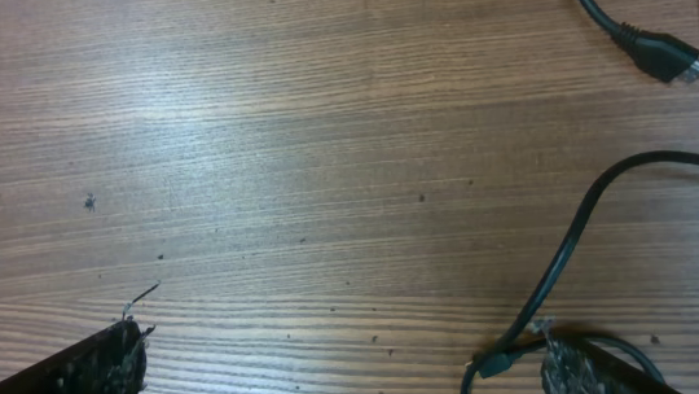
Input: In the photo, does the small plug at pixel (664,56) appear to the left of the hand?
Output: no
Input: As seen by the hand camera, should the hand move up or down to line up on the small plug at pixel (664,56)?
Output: Go up to aim at the small plug at pixel (664,56).
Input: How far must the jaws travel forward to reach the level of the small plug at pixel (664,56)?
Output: About 18.3 cm along the axis.
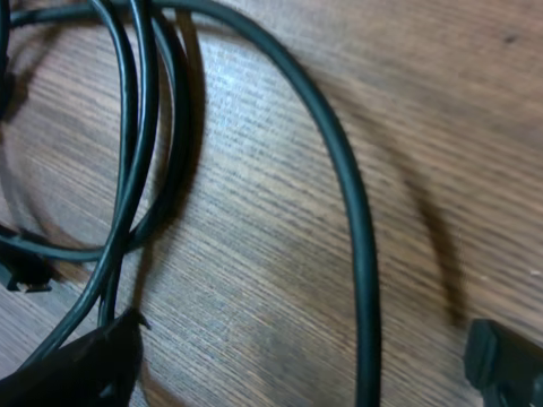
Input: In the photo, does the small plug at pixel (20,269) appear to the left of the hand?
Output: yes
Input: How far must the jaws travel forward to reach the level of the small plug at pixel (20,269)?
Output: About 4.9 cm along the axis.
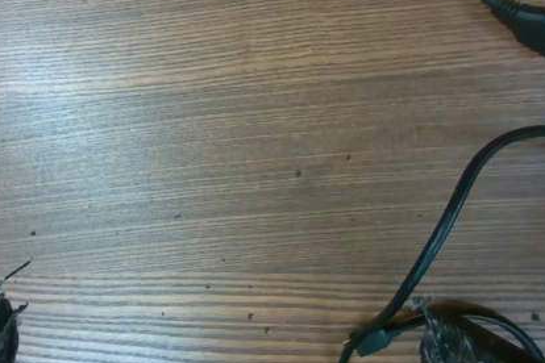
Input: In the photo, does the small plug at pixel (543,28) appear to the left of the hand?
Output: no
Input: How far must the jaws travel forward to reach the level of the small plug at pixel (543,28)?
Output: About 18.4 cm along the axis.
